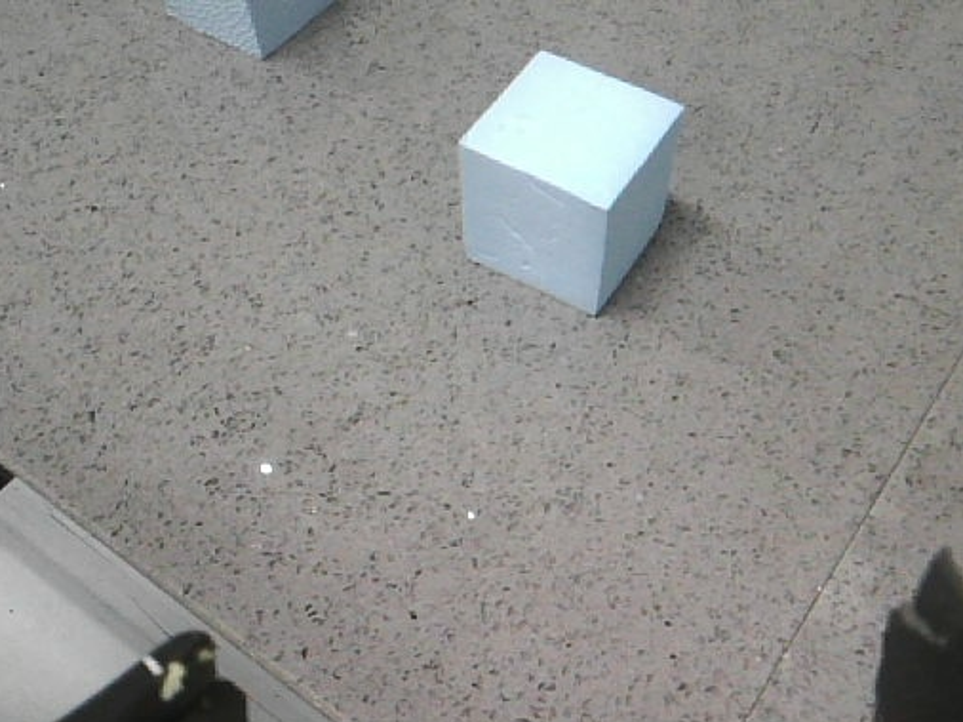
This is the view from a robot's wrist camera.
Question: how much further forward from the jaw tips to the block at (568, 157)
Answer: 23.9 centimeters

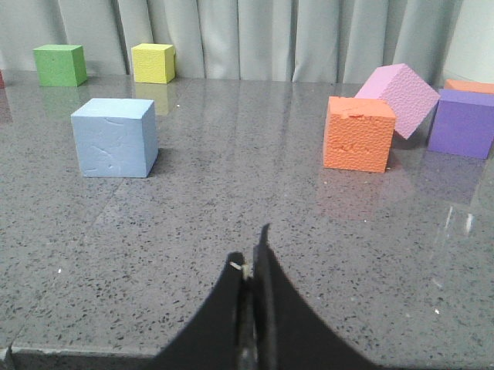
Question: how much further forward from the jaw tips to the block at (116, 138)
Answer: 23.1 centimeters

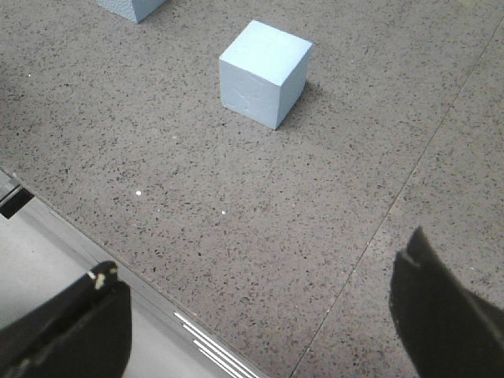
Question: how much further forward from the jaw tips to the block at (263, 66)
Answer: 23.6 centimeters

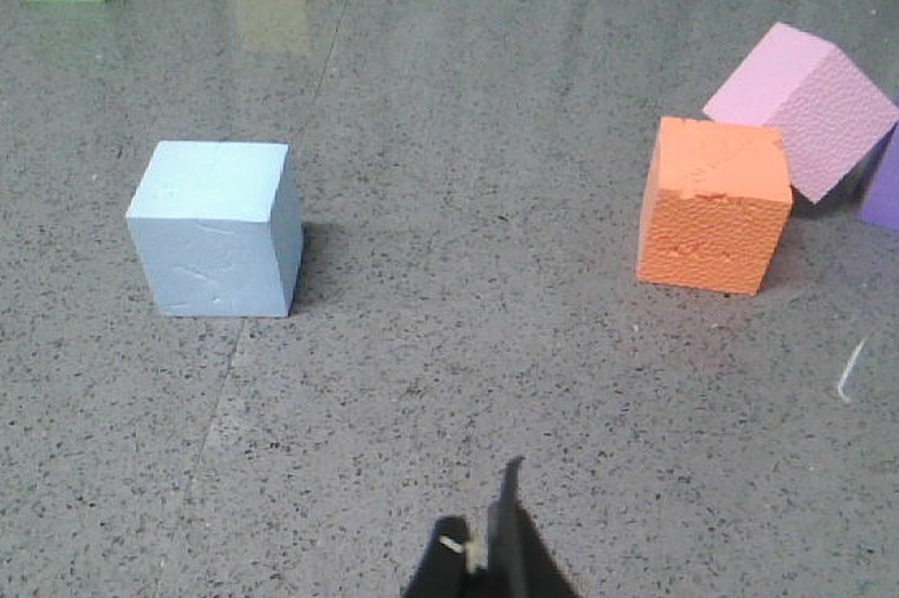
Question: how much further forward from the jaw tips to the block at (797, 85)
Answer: 31.6 centimeters

